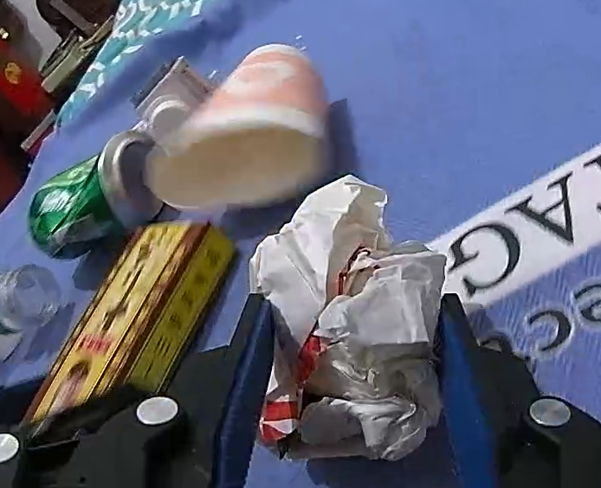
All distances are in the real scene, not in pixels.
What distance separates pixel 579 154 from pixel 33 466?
17.7cm

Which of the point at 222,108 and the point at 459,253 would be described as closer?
the point at 459,253

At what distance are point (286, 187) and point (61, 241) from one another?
0.157m

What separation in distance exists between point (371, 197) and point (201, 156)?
4.73 inches

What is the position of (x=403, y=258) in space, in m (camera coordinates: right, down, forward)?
(0.024, 0.003, 0.121)

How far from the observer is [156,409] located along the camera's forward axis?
8.7 cm

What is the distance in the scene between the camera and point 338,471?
5.96 inches

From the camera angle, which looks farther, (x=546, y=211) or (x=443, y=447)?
(x=546, y=211)

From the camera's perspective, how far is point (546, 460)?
7.0cm

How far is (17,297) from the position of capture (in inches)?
11.74

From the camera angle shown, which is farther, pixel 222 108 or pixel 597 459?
pixel 222 108

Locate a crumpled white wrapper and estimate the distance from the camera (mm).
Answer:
[352, 324], 110 mm

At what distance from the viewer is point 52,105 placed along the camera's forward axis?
1953 mm

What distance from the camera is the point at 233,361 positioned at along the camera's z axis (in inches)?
3.92

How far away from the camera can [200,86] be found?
0.316 meters

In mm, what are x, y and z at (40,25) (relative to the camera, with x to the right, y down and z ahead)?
(-1212, -951, 2081)

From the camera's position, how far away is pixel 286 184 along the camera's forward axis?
23.6 centimetres

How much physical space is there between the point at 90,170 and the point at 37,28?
2.248 metres
